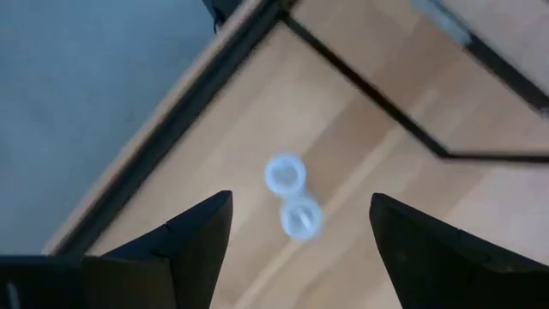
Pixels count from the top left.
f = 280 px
**Question:** What's the distance to the bottle seen at (290, 193) from the camera position? Give it in centimeters. Round it.
**Answer:** 20

**Question:** What is the distance between the camera and the point at (482, 178)? Give it in centimeters. Round it.
**Answer:** 25

**Question:** Tell me the distance from the viewpoint to the point at (310, 91). Give it in centimeters. Round it.
**Answer:** 26

**Question:** Need depth of the point at (201, 147) from the camera. Give it in centimeters. Round it.
**Answer:** 27

**Question:** Say how far the bottle seen at (290, 193) is from the point at (258, 132). Give it in centimeters. Round it.
**Answer:** 8

**Question:** Give me the depth of the point at (428, 155). Give it in centimeters. Round it.
**Answer:** 26

